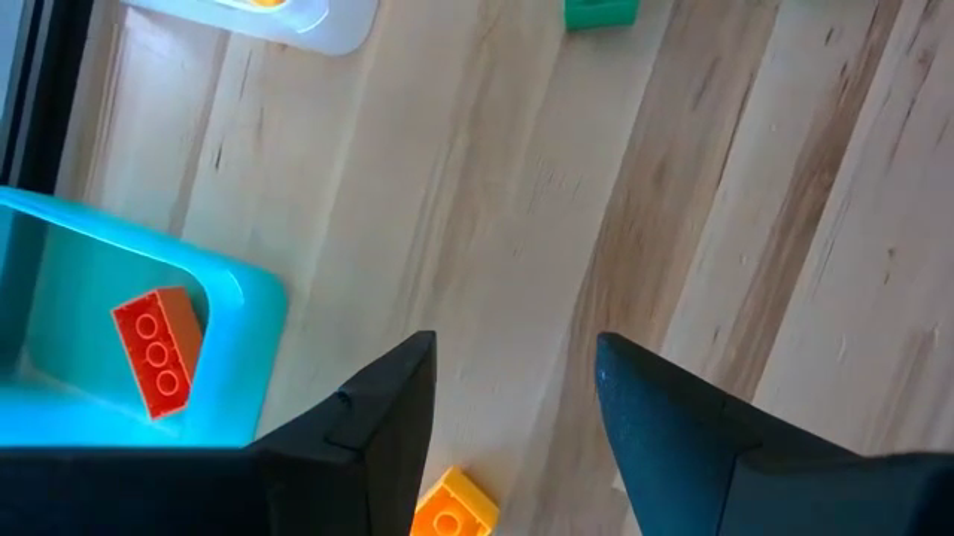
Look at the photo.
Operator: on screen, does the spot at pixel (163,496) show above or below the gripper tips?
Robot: below
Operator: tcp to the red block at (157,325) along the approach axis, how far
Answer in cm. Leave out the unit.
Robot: 13.0
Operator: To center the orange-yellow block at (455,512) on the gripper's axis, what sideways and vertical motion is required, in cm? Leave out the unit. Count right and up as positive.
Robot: (-2.2, -12.7)
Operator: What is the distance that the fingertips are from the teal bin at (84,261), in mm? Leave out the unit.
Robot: 307
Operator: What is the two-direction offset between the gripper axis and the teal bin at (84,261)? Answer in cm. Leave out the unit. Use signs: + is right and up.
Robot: (-24.9, -3.6)
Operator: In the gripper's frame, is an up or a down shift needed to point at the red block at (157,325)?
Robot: down
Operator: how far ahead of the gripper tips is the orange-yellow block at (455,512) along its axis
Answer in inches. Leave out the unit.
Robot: 3.0
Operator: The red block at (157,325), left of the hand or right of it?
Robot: left
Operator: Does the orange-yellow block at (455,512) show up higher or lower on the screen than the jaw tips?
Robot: lower
